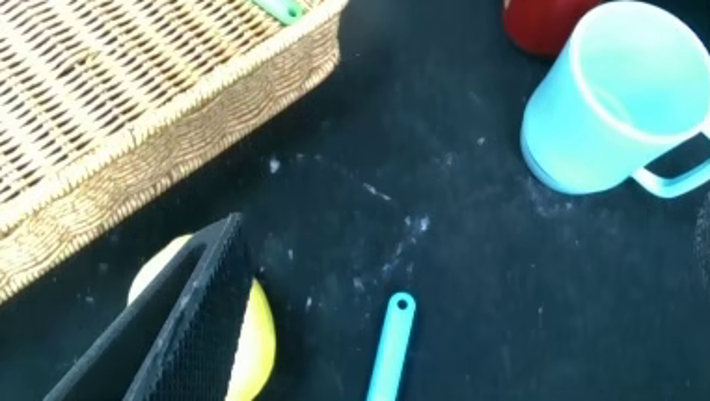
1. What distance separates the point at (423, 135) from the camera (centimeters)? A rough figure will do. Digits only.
37
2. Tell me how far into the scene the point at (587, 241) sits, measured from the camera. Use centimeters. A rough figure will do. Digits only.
35
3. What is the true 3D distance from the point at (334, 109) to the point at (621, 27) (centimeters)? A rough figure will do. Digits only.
17
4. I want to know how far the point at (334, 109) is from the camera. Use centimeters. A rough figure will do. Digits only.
37
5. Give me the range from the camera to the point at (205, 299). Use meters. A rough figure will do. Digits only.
0.10
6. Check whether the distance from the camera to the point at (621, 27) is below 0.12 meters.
no
